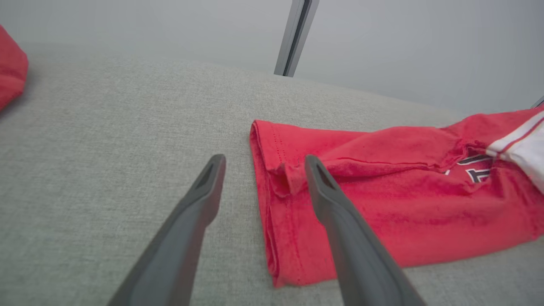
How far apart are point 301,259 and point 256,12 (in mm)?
575

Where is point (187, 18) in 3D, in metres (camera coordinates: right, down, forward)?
(-0.214, -0.326, 0.519)

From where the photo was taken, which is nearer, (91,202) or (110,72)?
(91,202)

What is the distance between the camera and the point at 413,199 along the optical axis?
0.178 meters

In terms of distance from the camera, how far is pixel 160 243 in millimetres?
60

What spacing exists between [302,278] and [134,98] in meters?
0.218

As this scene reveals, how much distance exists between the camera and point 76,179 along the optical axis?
13.2 cm

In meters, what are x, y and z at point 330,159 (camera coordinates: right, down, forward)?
(0.050, 0.011, 0.172)

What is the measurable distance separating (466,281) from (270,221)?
0.500 feet

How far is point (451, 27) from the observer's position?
0.568 m

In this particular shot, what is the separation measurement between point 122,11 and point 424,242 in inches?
28.48

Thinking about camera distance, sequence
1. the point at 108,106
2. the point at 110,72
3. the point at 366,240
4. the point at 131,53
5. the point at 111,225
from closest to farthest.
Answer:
1. the point at 366,240
2. the point at 111,225
3. the point at 108,106
4. the point at 110,72
5. the point at 131,53

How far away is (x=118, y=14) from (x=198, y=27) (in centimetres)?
19.7

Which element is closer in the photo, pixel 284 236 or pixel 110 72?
pixel 284 236

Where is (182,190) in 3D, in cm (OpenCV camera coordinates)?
(-6.2, 3.1, 14.4)

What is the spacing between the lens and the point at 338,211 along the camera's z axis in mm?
72

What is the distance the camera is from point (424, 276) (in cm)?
13.8

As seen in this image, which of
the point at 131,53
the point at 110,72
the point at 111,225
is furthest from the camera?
the point at 131,53

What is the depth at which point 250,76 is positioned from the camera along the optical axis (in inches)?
12.45

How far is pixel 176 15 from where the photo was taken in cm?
51.2

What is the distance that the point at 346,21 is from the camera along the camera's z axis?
555 millimetres

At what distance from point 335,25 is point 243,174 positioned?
569 millimetres

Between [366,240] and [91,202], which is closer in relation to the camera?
[366,240]
